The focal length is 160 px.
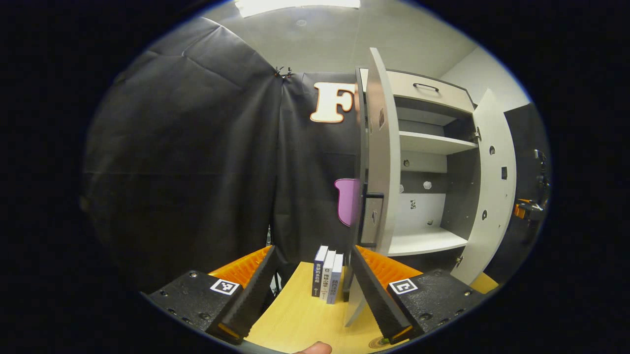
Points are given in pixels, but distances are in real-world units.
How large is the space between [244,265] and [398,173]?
0.214 metres

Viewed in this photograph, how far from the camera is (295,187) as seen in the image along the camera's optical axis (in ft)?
2.742

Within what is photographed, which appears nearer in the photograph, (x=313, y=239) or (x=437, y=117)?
(x=437, y=117)

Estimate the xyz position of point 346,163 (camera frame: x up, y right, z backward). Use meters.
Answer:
(0.089, 0.167, -0.794)

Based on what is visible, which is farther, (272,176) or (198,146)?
(272,176)

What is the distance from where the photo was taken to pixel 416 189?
634 mm

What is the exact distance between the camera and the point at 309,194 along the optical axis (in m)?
0.830

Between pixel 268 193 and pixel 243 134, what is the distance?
1.131 ft

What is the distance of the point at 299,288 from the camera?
585 mm

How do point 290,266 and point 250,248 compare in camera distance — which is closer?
point 250,248

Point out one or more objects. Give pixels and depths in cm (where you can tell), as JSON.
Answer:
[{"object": "wooden table", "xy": [300, 314]}, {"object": "pale cabinet", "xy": [427, 162], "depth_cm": 62.4}]

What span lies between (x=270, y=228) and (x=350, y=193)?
476mm

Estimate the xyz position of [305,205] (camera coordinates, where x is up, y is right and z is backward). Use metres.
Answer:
(-0.162, -0.045, -0.834)

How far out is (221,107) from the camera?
1.379 ft

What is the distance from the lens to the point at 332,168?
810mm

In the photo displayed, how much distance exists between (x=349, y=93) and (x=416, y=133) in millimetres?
532

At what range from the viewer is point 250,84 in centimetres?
54.0

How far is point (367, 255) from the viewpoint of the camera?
0.121 metres
